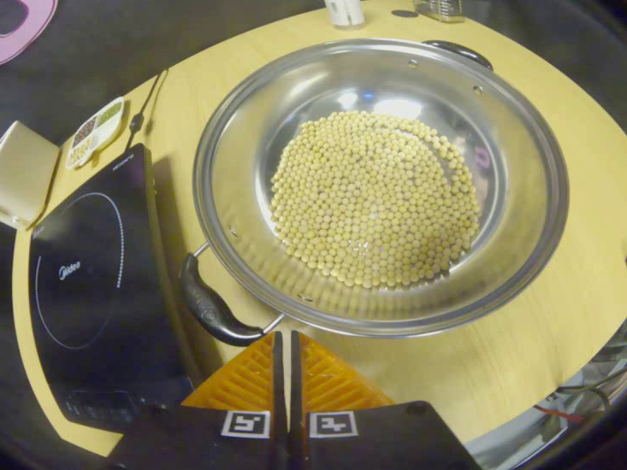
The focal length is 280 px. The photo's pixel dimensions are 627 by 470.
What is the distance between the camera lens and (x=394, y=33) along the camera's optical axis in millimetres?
330

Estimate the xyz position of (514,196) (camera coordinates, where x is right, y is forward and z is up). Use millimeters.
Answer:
(168, 181, 32)

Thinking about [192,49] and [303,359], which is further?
[192,49]

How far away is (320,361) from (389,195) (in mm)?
164

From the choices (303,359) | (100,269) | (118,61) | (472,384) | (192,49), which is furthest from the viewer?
(192,49)

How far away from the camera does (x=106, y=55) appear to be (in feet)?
1.006

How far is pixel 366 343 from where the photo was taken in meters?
0.196

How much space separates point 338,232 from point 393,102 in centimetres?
15.7

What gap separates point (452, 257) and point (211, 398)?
0.636 feet

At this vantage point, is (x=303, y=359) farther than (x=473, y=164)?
No

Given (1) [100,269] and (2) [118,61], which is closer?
(1) [100,269]

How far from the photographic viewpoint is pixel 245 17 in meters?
0.381

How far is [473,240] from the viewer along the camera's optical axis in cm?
19.7

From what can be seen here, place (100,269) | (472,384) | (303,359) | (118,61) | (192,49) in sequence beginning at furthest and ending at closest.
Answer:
(192,49), (118,61), (100,269), (472,384), (303,359)

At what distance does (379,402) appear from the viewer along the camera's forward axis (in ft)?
0.273

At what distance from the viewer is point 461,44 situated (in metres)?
0.296

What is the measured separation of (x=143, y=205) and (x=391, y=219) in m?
0.223

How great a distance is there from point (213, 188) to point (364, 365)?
0.193 m

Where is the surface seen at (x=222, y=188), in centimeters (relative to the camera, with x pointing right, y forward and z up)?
(-7.0, 20.1, 4.1)

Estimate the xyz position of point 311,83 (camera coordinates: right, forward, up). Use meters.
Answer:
(0.002, 0.227, 0.165)

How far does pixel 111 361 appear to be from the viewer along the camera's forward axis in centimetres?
16.5

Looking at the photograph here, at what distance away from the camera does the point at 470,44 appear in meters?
0.294

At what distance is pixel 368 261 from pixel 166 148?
317 mm
